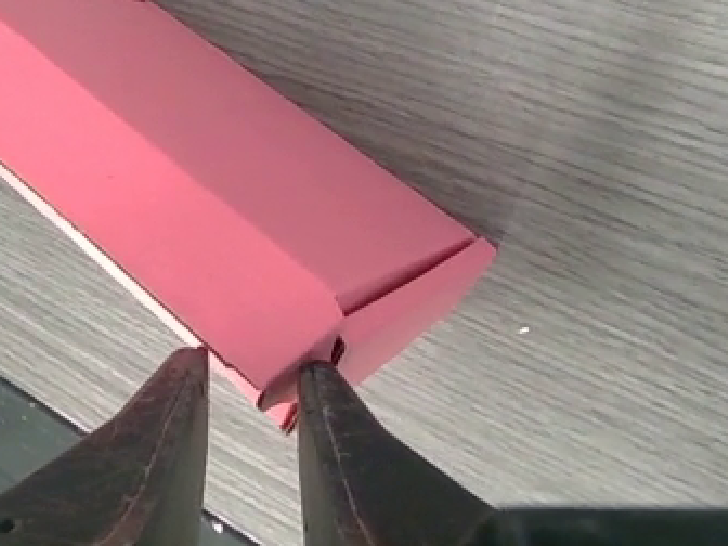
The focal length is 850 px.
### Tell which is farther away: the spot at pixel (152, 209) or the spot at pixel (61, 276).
Farther: the spot at pixel (61, 276)

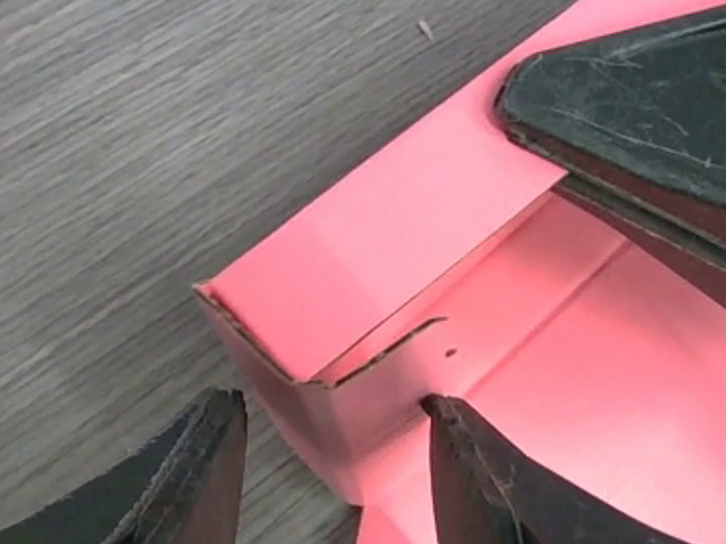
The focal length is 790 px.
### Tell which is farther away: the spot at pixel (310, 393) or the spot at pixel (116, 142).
Farther: the spot at pixel (116, 142)

